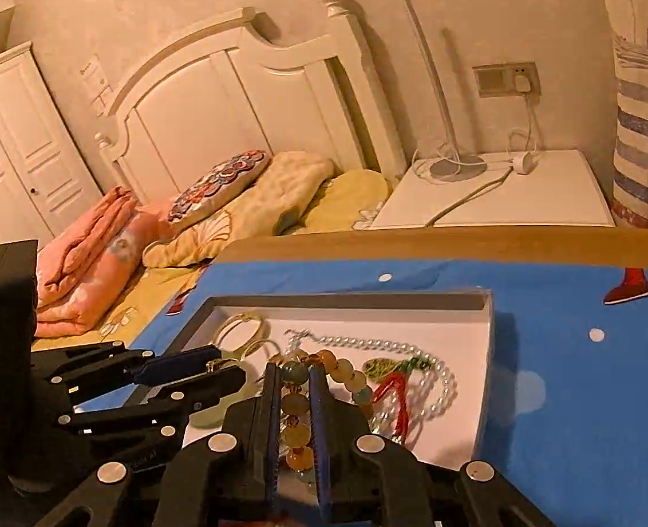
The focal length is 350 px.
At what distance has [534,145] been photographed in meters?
0.814

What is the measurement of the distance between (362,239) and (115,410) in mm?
344

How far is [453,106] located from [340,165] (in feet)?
1.362

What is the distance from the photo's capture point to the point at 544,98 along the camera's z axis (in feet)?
2.369

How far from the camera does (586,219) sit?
52.7 centimetres

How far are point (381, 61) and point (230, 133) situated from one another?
24.62 inches

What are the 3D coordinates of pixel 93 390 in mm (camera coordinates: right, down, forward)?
(-140, 76, 172)

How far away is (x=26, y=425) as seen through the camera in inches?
3.89

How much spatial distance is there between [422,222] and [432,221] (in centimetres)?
2.6

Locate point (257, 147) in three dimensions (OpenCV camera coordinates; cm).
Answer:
(-23.4, -42.3, 121.8)

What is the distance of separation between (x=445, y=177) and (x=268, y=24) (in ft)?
2.376

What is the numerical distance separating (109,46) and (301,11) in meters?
1.048

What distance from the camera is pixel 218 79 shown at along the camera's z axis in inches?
42.76

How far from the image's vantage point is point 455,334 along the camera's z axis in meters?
0.258

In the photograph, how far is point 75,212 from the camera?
6.155 feet

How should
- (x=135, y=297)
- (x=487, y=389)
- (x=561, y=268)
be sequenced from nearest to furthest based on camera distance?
(x=487, y=389)
(x=561, y=268)
(x=135, y=297)

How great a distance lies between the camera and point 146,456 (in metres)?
0.123

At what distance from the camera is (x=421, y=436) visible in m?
0.200

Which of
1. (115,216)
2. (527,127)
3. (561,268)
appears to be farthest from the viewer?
(115,216)

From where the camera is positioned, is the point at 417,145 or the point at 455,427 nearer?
the point at 455,427

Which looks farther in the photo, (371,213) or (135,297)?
(135,297)

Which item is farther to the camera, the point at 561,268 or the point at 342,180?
the point at 342,180

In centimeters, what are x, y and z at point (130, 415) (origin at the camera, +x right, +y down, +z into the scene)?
(-9.3, 7.3, 14.1)
